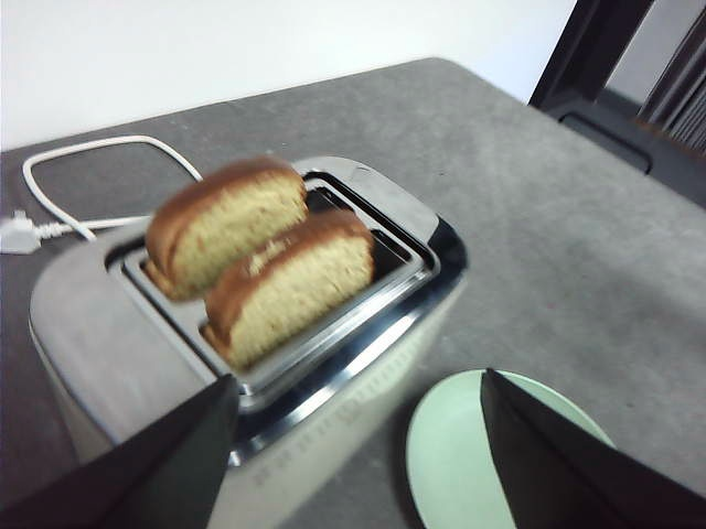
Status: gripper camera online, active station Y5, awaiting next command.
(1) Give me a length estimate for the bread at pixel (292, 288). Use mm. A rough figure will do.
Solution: 102 mm
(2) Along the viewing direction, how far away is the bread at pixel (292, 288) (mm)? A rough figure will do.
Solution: 257 mm
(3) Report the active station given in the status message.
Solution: Y5
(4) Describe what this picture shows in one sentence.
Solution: A gripper's dark fingers reach toward a silver toaster holding two slices of bread, with a pale green plate beside it on a grey surface.
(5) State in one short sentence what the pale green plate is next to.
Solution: The plate is next to the toaster.
